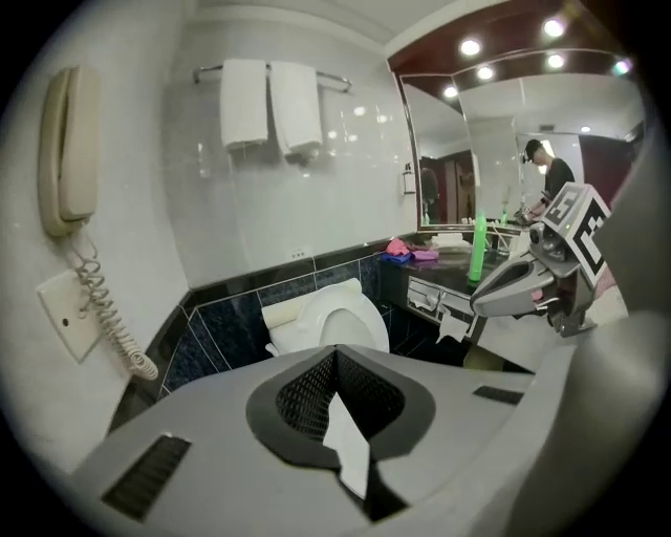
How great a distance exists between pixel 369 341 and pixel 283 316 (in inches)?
12.24

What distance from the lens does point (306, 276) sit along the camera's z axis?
2.046 ft

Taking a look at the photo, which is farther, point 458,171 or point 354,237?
point 458,171

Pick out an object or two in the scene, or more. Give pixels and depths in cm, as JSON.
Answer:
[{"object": "raised seat", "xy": [336, 315], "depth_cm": 45.8}]

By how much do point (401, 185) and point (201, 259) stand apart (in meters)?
0.962

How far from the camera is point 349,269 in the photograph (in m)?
0.722

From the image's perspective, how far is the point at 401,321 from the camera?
1069 mm

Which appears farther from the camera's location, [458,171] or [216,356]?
[458,171]

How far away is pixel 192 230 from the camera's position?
1.279ft

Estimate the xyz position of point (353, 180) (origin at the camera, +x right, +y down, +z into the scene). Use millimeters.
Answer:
(85, -371, 627)

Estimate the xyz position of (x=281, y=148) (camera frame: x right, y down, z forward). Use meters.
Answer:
(-0.167, -0.380, 0.423)

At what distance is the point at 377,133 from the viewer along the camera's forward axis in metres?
0.625

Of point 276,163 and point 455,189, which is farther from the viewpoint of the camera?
point 455,189

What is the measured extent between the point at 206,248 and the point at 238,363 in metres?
0.498

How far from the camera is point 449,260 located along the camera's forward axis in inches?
25.77

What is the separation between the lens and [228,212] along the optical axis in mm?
434

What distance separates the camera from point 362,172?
0.637 m

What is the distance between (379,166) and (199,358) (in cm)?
102.6
